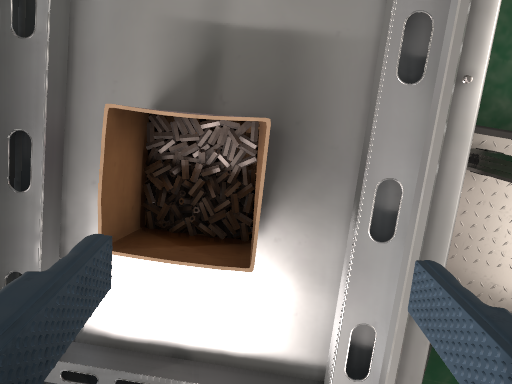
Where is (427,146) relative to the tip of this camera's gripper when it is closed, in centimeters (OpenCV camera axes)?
(11.3, -6.6, 11.8)

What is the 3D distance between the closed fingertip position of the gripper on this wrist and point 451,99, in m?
0.19

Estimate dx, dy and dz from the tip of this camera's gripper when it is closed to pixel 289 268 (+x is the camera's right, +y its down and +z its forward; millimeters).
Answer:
(33, 46, 302)

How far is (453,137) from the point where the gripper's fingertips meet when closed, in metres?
0.20

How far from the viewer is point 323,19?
45.9 centimetres

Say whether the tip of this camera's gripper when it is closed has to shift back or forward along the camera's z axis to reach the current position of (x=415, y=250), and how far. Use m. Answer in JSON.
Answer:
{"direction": "forward", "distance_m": 0.124}

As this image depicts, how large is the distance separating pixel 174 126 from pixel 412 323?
0.29m

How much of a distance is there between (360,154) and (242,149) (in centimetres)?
11.9

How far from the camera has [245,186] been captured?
48.3cm

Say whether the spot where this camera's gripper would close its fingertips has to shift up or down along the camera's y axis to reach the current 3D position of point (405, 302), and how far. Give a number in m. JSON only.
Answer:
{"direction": "down", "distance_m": 0.043}

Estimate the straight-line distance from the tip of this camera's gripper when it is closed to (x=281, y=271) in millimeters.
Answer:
309

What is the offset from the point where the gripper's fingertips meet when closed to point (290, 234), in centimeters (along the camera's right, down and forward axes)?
(3.3, 0.9, 29.5)

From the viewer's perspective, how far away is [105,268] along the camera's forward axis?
0.19 m

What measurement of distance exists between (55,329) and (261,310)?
0.39 m

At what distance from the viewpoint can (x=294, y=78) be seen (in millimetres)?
471

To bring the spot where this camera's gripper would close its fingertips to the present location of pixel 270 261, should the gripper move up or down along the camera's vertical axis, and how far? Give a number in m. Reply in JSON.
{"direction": "down", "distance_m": 0.039}

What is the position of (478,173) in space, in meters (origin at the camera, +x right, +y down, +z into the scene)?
(0.499, -0.041, 1.068)

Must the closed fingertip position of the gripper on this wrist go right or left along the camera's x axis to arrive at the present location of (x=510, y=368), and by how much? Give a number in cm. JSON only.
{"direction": "right", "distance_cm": 6.5}

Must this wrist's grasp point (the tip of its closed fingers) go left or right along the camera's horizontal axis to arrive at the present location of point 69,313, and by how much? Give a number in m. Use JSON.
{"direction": "left", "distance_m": 0.063}

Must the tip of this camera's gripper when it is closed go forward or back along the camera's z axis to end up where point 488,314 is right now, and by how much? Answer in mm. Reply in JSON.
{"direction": "back", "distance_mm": 53}
